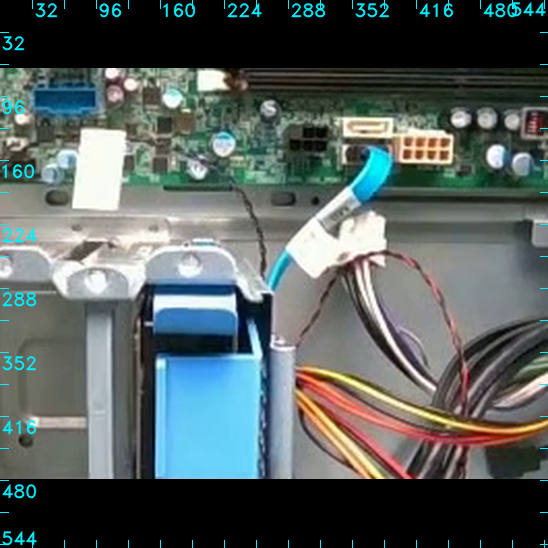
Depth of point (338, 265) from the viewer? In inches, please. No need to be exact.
about 12 inches
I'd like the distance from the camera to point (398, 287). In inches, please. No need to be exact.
about 13 inches
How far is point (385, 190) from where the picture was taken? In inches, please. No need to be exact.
about 12 inches
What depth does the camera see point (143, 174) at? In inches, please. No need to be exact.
about 11 inches
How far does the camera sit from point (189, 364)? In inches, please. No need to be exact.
about 6 inches
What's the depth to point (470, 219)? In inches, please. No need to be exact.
about 12 inches
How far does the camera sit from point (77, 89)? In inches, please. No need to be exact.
about 11 inches
